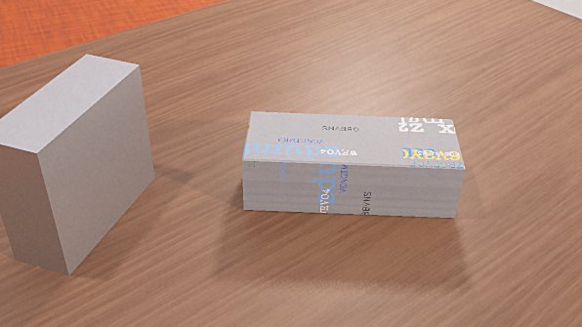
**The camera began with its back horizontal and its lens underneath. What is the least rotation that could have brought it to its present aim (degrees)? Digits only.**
54

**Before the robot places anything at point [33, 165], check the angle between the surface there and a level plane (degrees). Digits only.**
90

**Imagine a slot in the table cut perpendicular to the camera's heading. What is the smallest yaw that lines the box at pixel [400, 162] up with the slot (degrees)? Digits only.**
3

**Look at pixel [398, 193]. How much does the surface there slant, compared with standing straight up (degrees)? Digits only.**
0

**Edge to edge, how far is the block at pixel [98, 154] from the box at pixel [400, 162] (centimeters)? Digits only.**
5.1

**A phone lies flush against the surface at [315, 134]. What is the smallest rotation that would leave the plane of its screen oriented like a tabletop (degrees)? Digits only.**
0

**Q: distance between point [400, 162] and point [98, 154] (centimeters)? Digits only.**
14.5

